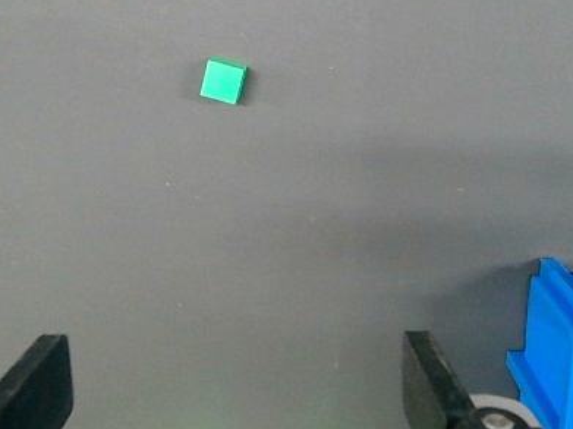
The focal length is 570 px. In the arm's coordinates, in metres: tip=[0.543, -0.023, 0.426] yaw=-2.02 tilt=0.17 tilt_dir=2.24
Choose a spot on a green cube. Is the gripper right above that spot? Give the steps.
Green cube: pixel (223, 84)
Where the gripper would land: (294, 116)
Offset right in the picture ~ -0.069 m
Offset up in the picture ~ 0.037 m
Picture right, in the arm's axes = (cos(yaw), sin(yaw)) = (cos(-2.02), sin(-2.02)) = (-0.434, -0.901)
Picture up, in the arm's axes = (-sin(yaw), cos(yaw)) = (0.901, -0.434)
Move = offset right * picture right + offset up * picture up = -0.069 * (-0.434, -0.901) + 0.037 * (0.901, -0.434) = (0.063, 0.046) m
Goal = tip + move = (0.543, -0.023) + (0.063, 0.046) = (0.606, 0.023) m
Length of the move = sqrt(0.063**2 + 0.046**2) = 0.078 m
Lined up (within 0.02 m)? 0.078 >= 0.02, so no
